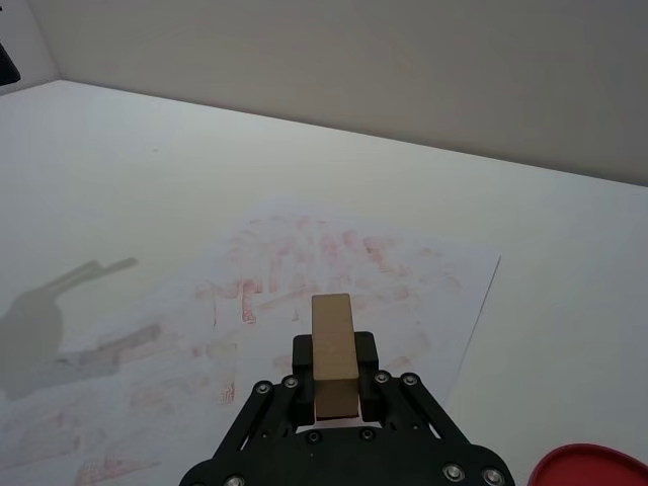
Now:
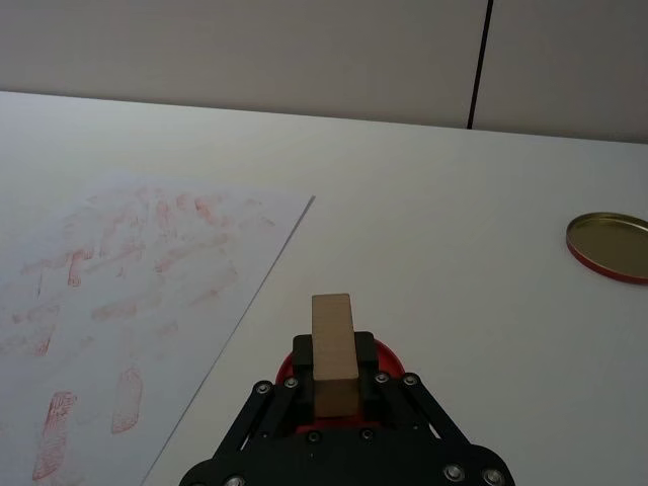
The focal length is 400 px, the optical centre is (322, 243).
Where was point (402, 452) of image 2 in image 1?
on the gripper
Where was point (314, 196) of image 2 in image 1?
[500, 256]
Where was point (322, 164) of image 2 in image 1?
[501, 217]
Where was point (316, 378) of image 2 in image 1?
on the gripper
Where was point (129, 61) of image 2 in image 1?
[285, 80]
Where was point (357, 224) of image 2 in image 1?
[561, 299]
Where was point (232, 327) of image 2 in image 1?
hidden
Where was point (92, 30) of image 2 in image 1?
[255, 48]
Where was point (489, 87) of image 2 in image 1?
out of view
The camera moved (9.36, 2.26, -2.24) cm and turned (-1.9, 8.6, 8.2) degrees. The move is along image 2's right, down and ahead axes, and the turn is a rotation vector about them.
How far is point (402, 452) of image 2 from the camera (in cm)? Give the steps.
In image 1: it moves with the camera, so can't triangulate
Depth by eye ≈ 10.4 cm
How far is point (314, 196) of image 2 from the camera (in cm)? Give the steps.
In image 1: (500, 256)
Lens distortion: small
Without the rotation = (500, 256) rotated by (1.9, -8.6, -8.2) degrees = (431, 222)
Disparity in x = 431 − 314 = 117 px
Pixels from centre = 431 − 322 = 109 px
Depth = (focal length × move right − pixels from centre × move ahead) ÷ disparity = (400 × 9.36 − 109 × (-2.24)) ÷ 117 = (3744 − (-244.16)) ÷ 117 = 3988.16 ÷ 117 = 34.1 cm
